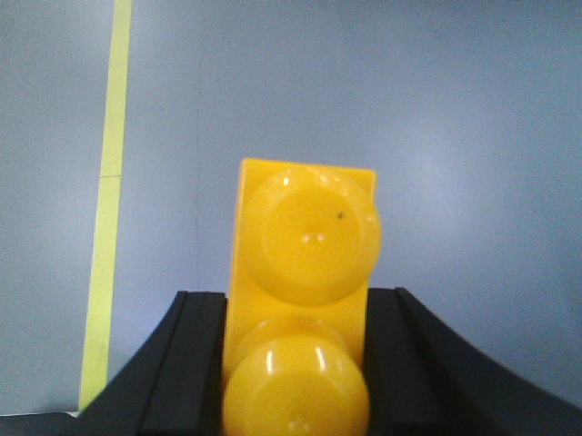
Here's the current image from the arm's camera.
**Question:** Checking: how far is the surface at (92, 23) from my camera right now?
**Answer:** The depth is 1.40 meters.

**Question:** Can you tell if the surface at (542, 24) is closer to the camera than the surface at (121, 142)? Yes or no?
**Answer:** no

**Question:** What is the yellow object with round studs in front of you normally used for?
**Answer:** It looks like a toy brick, which is normally used for building things by joining it to other bricks.

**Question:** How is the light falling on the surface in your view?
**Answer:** It is uneven, with a soft pale sheen in some areas and darker patches towards the right.

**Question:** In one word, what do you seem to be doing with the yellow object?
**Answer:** Grasping

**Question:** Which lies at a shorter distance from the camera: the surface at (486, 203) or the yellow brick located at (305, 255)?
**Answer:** The yellow brick located at (305, 255) is in front.

